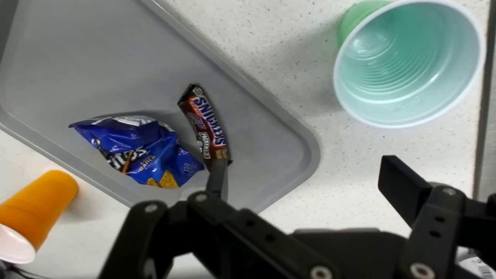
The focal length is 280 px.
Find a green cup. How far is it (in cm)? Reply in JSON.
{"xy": [412, 52], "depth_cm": 25.5}
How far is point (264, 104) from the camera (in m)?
0.328
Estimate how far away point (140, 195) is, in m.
0.463
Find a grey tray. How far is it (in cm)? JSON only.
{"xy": [99, 60], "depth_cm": 34.1}
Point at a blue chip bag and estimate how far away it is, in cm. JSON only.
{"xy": [135, 140], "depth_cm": 31.8}
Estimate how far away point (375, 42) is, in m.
0.290
